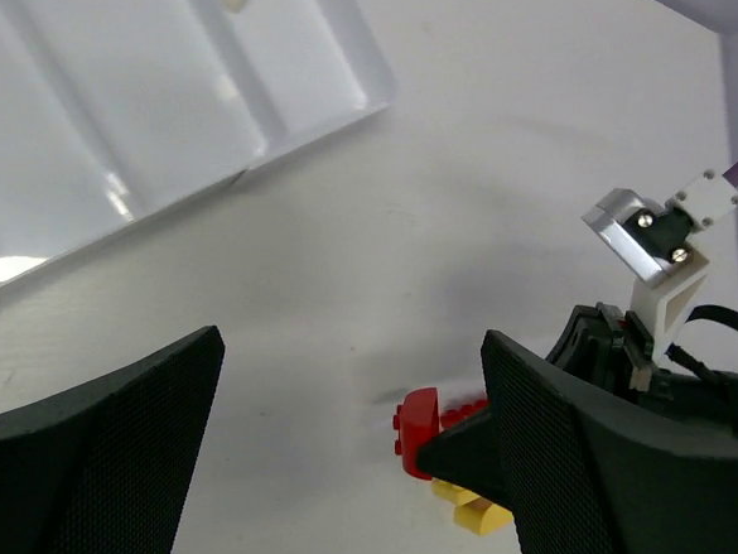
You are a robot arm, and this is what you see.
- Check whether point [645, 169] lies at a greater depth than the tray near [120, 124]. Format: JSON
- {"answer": true}
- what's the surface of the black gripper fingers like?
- finely ridged, like a small mesh or grid
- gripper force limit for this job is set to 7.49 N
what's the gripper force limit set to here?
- 7.49 N
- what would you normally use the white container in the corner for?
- it's normally used for holding or sorting small items.
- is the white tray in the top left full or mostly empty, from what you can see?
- mostly empty
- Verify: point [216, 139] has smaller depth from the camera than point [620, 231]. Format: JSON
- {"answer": false}
